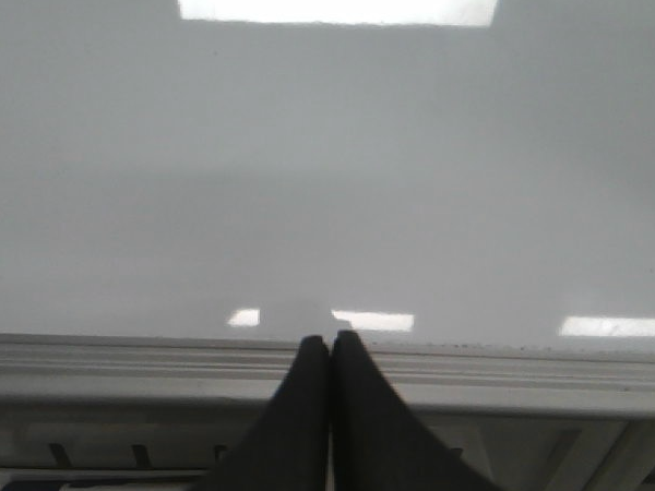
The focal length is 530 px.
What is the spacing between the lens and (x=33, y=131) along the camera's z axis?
0.18m

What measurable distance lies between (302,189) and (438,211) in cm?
4.9

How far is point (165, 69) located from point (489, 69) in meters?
0.12

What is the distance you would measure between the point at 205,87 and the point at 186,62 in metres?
0.01

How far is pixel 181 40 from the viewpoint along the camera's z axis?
0.18m

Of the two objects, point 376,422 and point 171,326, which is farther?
point 171,326

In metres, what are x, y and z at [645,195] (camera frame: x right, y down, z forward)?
(0.117, -0.018, 0.196)

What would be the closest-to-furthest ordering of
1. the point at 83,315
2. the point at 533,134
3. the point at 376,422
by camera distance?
1. the point at 376,422
2. the point at 83,315
3. the point at 533,134

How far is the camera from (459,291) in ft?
0.62

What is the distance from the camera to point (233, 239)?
7.22 inches

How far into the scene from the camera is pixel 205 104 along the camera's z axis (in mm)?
185

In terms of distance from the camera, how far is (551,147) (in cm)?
19.4

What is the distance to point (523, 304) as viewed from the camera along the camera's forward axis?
7.44 inches

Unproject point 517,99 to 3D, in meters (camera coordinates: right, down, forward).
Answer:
(0.070, -0.053, 0.194)

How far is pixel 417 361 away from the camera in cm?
17.7

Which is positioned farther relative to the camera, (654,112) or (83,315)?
(654,112)

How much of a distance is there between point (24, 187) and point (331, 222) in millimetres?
102

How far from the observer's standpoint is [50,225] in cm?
17.8

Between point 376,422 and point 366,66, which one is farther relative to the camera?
point 366,66

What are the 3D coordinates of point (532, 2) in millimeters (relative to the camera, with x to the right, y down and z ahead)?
(76, -90, 196)

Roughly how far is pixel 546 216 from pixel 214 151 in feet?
0.40

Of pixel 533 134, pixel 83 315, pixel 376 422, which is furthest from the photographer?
pixel 533 134
